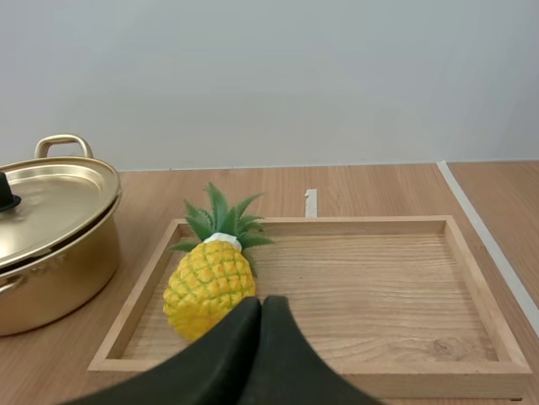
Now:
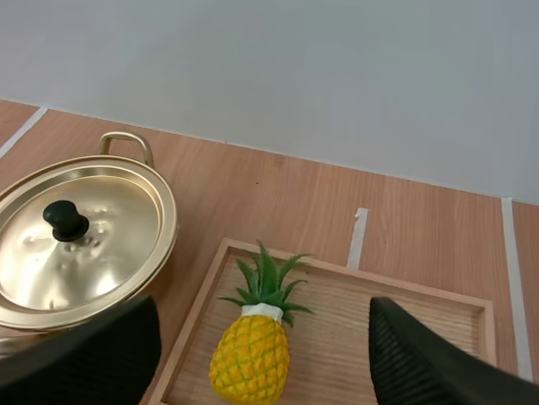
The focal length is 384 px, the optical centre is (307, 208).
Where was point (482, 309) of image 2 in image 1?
[444, 223]
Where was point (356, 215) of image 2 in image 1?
[306, 194]
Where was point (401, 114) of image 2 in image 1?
[323, 95]
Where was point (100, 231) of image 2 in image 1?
[34, 202]
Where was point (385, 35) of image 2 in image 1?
[292, 21]
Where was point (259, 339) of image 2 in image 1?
[215, 251]
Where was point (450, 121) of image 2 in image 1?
[366, 92]
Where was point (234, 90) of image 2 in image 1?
[171, 108]
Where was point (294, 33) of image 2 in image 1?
[216, 37]
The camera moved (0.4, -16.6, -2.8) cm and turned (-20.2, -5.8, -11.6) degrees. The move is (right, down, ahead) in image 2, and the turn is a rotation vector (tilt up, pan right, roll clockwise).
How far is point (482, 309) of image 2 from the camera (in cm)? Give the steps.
In image 1: (444, 223)
Lens distortion: small
Without the rotation = (444, 223) rotated by (20.2, 5.8, 11.6) degrees = (504, 117)
Disparity in y = 117 − 309 = -192 px
Pixels from centre = 117 − 208 = -91 px
Depth = (focal length × move down − pixels from centre × move ahead) / disparity = (384 × (-16.6) − (-91) × (-2.8)) / (-192) = (-6374.4 − 254.8) / (-192) = -6629.2 / (-192) = 34.5 cm
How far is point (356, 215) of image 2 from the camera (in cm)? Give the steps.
In image 1: (306, 194)
Lens distortion: small
Without the rotation = (306, 194) rotated by (20.2, 5.8, 11.6) degrees = (364, 55)
Disparity in y = 55 − 215 = -160 px
Pixels from centre = 55 − 208 = -153 px
Depth = (focal length × move down − pixels from centre × move ahead) / disparity = (384 × (-16.6) − (-153) × (-2.8)) / (-160) = (-6374.4 − 428.4) / (-160) = -6802.8 / (-160) = 42.5 cm
